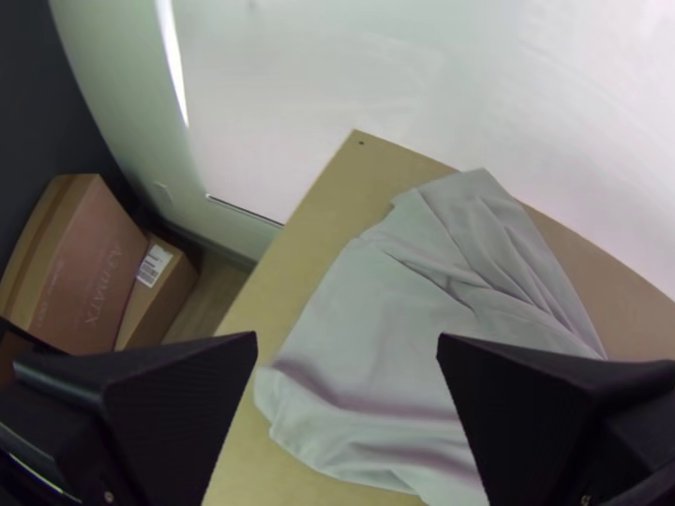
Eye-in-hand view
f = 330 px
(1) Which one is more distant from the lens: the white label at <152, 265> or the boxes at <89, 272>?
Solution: white label
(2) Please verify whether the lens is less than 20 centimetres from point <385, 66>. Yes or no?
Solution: no
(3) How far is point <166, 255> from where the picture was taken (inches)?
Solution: 42.9
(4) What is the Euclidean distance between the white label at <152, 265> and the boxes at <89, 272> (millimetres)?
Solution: 306
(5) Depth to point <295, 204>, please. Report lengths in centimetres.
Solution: 76.4
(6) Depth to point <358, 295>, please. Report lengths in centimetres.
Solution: 34.4
